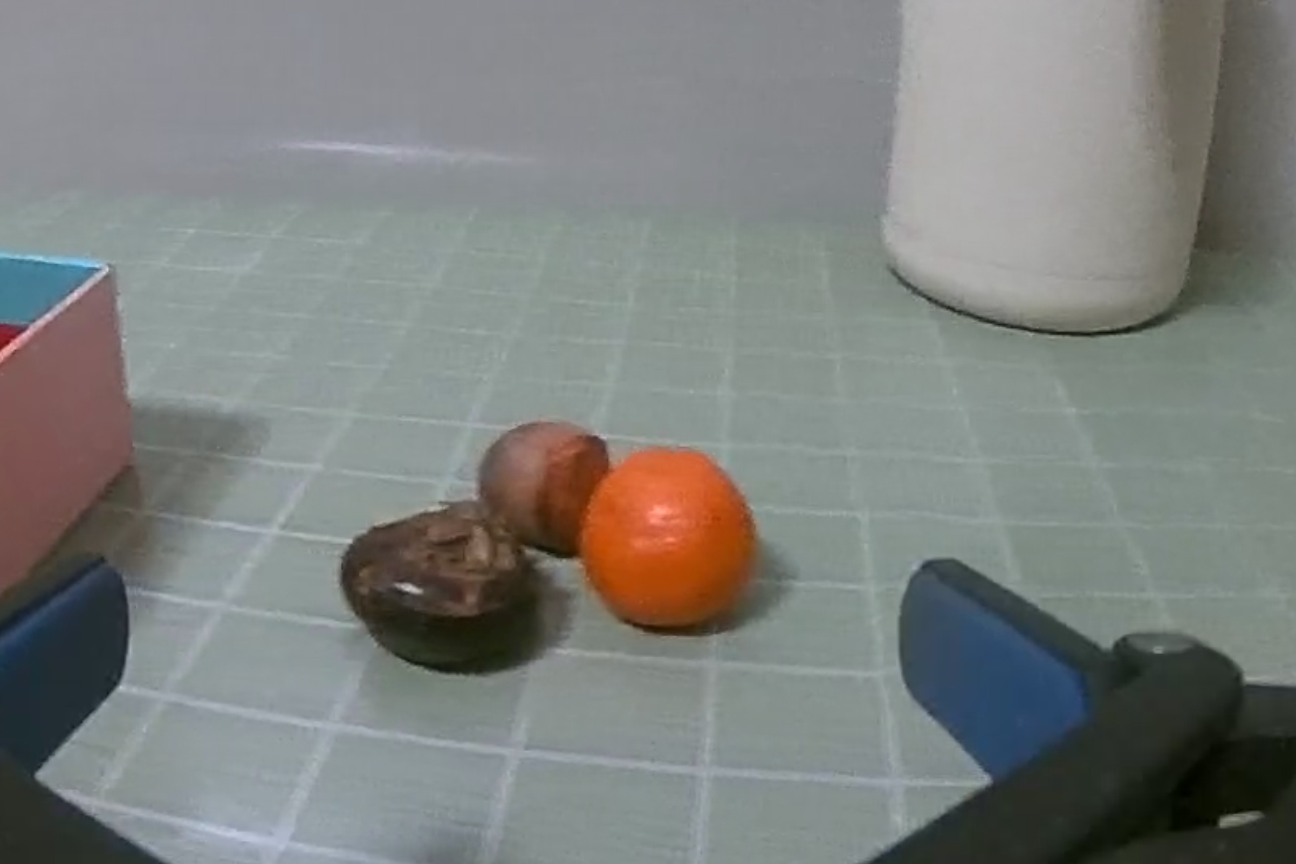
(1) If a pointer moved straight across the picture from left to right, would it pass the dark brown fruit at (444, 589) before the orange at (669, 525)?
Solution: Yes.
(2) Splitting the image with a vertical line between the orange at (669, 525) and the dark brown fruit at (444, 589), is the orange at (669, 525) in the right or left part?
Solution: Right.
